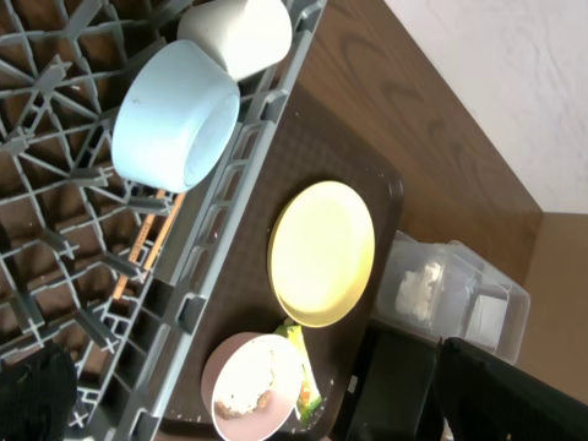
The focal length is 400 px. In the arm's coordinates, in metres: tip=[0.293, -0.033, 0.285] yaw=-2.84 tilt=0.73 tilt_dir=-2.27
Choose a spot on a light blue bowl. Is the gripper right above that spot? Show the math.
Light blue bowl: at (175, 123)
Going straight down, the gripper lands at: (39, 239)
Offset right in the image ≈ 0.067 m
Offset up in the image ≈ 0.084 m
Image right, in the arm's axes = (cos(yaw), sin(yaw)) = (cos(-2.84), sin(-2.84)) = (-0.955, -0.297)
Image up, in the arm's axes = (-sin(yaw), cos(yaw)) = (0.297, -0.955)
Move = offset right · image right + offset up · image up = 0.067 · (-0.955, -0.297) + 0.084 · (0.297, -0.955) = (-0.039, -0.100) m
New position = tip + move = (0.293, -0.033) + (-0.039, -0.100) = (0.254, -0.133) m
Distance to move = √((-0.039)² + (-0.100)²) = 0.107 m
Lined up (within 0.02 m)? 0.107 ≥ 0.02, so no
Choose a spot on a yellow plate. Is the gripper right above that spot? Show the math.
Yellow plate: at (322, 240)
Going straight down, the gripper lands at: (39, 239)
Offset right in the image ≈ 0.330 m
Offset up in the image ≈ -0.026 m
Image right, in the arm's axes = (cos(yaw), sin(yaw)) = (cos(-2.84), sin(-2.84)) = (-0.955, -0.297)
Image up, in the arm's axes = (-sin(yaw), cos(yaw)) = (0.297, -0.955)
Move = offset right · image right + offset up · image up = 0.330 · (-0.955, -0.297) + (-0.026) · (0.297, -0.955) = (-0.323, -0.073) m
New position = tip + move = (0.293, -0.033) + (-0.323, -0.073) = (-0.030, -0.106) m
Distance to move = √((-0.323)² + (-0.073)²) = 0.331 m
Lined up (within 0.02 m)? 0.331 ≥ 0.02, so no
